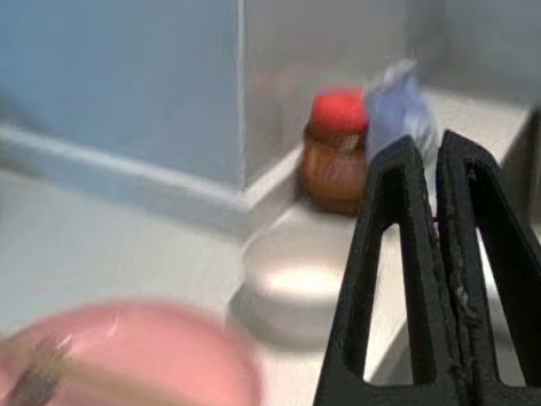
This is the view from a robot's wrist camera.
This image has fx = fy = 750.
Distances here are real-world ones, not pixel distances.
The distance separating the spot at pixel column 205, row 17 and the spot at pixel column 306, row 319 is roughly 27.2 cm.
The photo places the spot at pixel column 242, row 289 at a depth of 65.5 cm.
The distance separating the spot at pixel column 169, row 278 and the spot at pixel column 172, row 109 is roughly 16.1 cm.
